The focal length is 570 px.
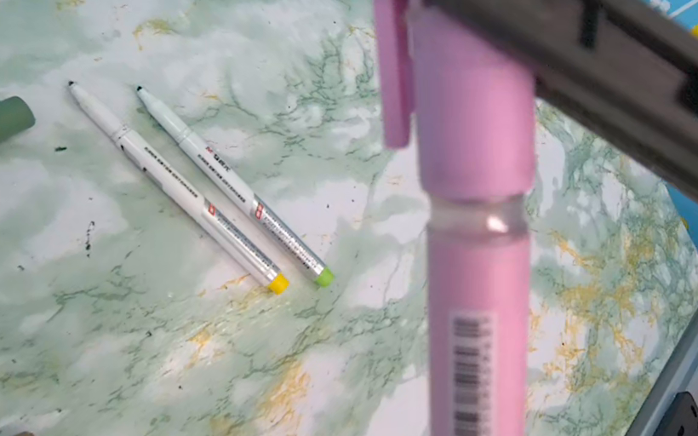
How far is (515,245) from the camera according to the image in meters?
0.06

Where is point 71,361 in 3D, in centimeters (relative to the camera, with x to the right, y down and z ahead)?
(-10.4, 5.1, 26.0)

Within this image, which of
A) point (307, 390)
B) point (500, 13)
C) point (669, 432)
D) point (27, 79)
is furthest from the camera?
point (669, 432)

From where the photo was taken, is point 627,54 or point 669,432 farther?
point 669,432

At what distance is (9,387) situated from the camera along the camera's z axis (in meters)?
0.25

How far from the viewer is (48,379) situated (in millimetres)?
255

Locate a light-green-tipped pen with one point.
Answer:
[232,182]

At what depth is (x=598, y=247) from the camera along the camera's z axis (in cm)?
48.5

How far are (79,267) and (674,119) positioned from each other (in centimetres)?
26.2

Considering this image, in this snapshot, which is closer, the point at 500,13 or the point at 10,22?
the point at 500,13

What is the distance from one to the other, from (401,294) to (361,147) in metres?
0.09

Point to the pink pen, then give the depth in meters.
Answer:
[481,364], 0.062 meters

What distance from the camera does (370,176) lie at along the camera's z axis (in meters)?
0.37

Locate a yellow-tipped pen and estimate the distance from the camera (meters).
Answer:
(176, 186), 0.291 meters

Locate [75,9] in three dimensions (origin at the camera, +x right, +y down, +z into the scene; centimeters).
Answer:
(-12.4, -9.4, 29.9)

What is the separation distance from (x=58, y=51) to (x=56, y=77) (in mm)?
12

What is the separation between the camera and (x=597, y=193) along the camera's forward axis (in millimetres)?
507

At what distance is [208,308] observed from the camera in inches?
11.52

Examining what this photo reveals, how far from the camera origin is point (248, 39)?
0.35m

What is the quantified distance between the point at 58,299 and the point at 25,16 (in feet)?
0.39
